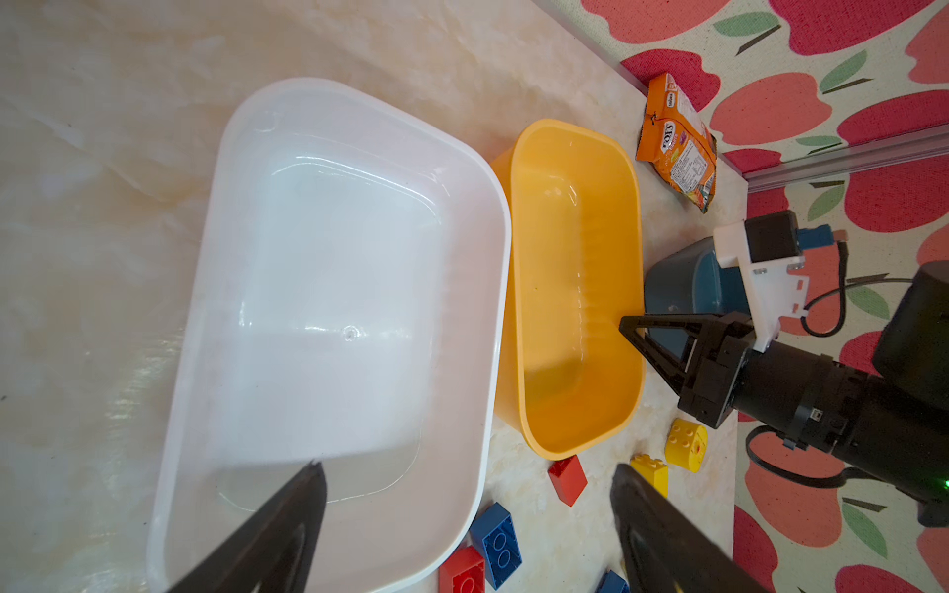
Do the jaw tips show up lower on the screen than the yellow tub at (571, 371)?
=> Yes.
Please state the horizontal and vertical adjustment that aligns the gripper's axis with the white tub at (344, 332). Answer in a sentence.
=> The in-plane displacement from the gripper axis to the white tub at (344, 332) amounts to 0.083 m to the left and 0.039 m down.
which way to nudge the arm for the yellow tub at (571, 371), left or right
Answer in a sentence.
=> Aligning the TCP with the yellow tub at (571, 371) requires a shift to the right.
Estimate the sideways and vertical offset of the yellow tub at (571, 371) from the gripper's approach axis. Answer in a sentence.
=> To center the yellow tub at (571, 371) on the tool axis, the gripper moves 0.115 m to the right and 0.146 m down.
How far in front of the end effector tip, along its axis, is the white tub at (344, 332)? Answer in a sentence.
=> Depth-wise, along the approach, the white tub at (344, 332) lies in front of the fingers by 0.131 m.
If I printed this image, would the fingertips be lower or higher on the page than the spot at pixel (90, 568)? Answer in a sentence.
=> In the image, the fingertips appear higher than the spot at pixel (90, 568).
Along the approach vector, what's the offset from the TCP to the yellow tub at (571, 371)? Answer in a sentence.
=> The fingertips would draw level with the yellow tub at (571, 371) after a forward move of 0.221 m.
